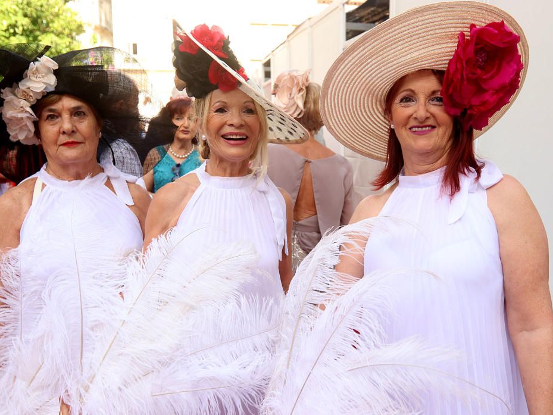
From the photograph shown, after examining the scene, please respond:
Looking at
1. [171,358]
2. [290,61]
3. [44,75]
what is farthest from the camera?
[290,61]

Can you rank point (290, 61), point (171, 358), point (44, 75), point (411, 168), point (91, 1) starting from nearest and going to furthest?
point (171, 358)
point (411, 168)
point (44, 75)
point (290, 61)
point (91, 1)

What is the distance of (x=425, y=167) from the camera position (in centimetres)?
166

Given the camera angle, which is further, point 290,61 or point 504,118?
point 290,61

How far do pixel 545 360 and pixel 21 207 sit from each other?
6.74 feet

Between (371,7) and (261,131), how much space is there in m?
3.23

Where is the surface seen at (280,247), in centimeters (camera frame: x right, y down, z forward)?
(2, 18, 211)

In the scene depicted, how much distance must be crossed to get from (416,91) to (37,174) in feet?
5.52

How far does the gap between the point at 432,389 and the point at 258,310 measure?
373 mm

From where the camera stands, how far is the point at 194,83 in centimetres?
206

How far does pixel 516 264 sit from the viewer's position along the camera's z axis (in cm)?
145

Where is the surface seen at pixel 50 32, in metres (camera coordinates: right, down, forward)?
(-5.76, -4.47, 12.29)

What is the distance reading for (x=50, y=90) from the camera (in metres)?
2.09

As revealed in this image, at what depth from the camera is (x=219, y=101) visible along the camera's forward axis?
2.06 m

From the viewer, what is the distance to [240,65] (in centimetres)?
201

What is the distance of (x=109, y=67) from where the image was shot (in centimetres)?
219

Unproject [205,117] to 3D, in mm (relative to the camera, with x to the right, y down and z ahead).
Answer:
(-312, -393, 2093)

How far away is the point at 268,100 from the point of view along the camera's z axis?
2.04 m

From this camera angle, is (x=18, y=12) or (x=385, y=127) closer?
(x=385, y=127)

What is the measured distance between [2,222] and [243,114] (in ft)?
3.65

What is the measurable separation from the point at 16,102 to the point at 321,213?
7.01ft

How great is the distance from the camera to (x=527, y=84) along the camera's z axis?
8.20 feet

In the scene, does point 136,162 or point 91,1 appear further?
point 91,1
